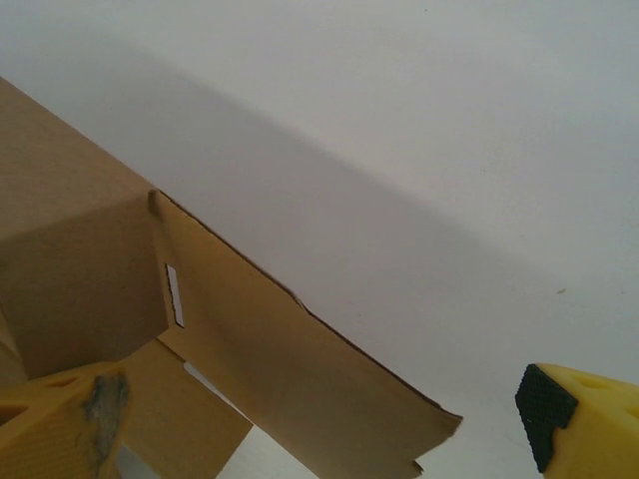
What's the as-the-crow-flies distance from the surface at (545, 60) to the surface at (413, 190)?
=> 15.4 cm
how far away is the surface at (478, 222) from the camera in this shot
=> 23.6 cm
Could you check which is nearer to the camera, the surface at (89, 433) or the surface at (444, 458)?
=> the surface at (89, 433)
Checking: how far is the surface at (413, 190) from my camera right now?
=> 24.2 cm
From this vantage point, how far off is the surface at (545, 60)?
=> 28.4 cm
